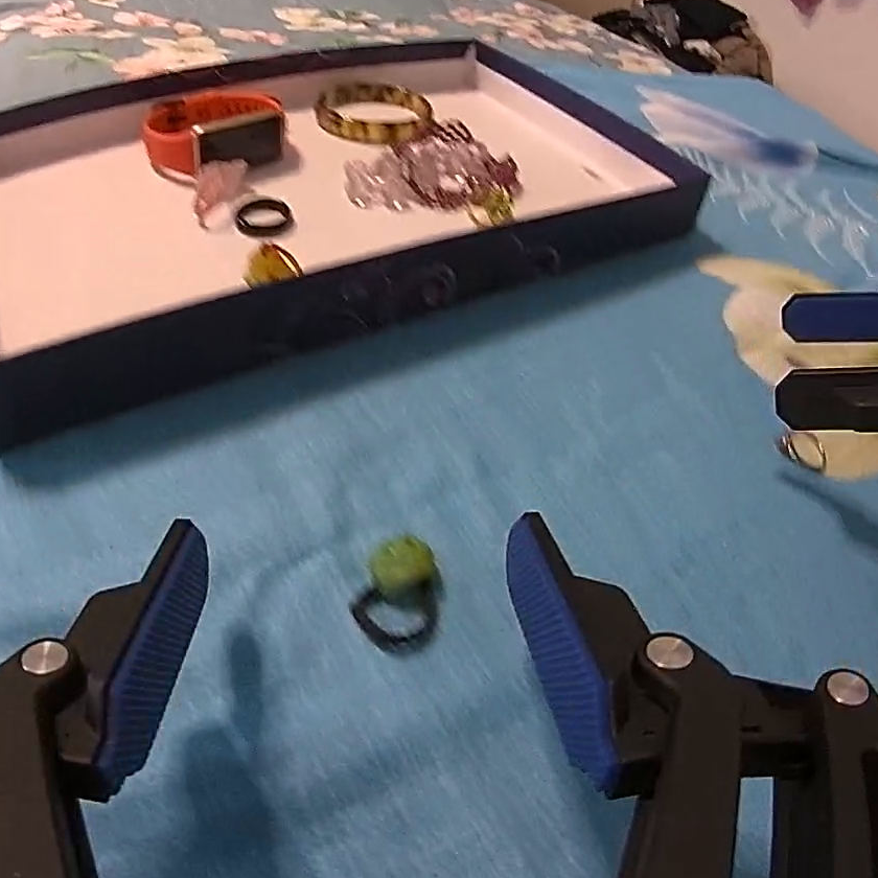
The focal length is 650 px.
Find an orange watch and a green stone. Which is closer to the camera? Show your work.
Orange watch: pixel (218, 123), depth ≈ 25.2 cm
Green stone: pixel (403, 561), depth ≈ 14.1 cm
Compare the depths: 14.1 < 25.2
Closer: green stone
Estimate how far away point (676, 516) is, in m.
0.16
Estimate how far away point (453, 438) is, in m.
0.18
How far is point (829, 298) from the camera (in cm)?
18.9
